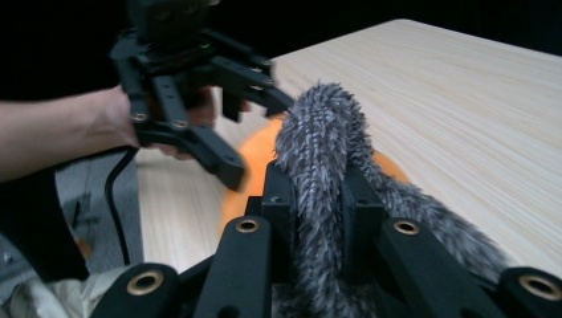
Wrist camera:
Please report the distance between the lens and the point at 375,45. (in inches) -> 21.2 in
What's the camera's distance to the point at 288,70 (inches)? -> 20.2 in
What's the camera depth reading for the point at 21,126 (inches)? -> 10.7 in
